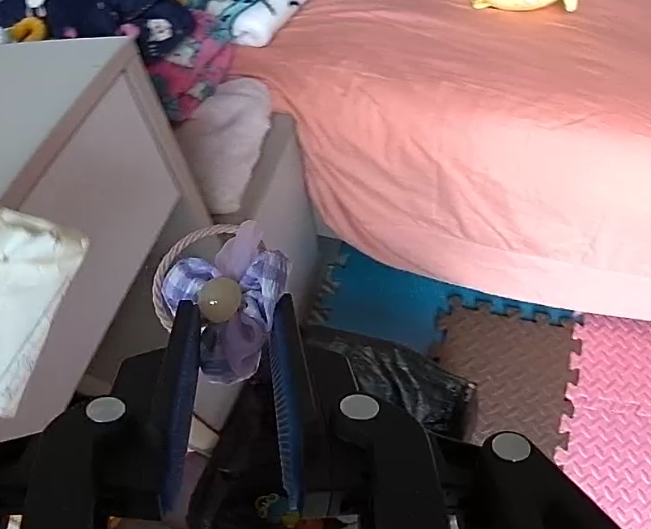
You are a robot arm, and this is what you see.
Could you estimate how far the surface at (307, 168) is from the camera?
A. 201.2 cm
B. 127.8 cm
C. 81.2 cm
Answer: C.
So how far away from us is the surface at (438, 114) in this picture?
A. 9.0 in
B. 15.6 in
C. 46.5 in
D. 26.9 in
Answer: D.
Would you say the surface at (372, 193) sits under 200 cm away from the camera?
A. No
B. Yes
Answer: B.
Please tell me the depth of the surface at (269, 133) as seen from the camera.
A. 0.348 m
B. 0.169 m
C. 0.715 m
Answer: C.
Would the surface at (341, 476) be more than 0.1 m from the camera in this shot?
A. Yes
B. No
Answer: B.
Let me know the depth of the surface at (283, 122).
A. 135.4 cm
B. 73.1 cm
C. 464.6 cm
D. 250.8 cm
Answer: B.
